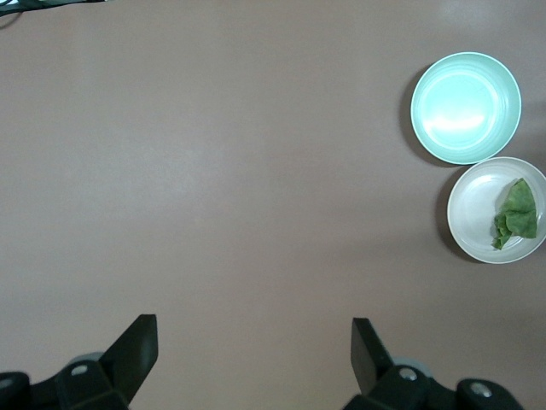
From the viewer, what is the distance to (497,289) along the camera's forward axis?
0.640 m

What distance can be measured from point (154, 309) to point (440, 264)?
566mm

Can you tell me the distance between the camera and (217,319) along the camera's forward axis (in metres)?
0.650

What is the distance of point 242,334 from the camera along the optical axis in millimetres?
652

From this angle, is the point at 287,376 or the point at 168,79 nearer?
the point at 168,79

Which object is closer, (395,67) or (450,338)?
(395,67)

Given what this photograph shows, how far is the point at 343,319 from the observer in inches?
25.49

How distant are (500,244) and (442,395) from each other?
63.9 centimetres

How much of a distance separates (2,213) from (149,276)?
30.9cm

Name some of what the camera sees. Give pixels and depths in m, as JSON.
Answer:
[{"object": "mint plate", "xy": [466, 107], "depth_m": 0.608}, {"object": "lettuce", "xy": [517, 215], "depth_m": 0.597}]

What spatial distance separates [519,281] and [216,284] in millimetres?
592

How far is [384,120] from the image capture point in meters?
0.617

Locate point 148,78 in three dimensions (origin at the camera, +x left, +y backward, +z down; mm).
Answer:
(237, -614, -244)

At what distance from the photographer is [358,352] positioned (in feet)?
0.444

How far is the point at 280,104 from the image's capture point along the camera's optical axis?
616mm

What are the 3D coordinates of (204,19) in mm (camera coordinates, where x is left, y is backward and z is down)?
(132, -605, -349)

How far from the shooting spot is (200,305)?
2.127ft
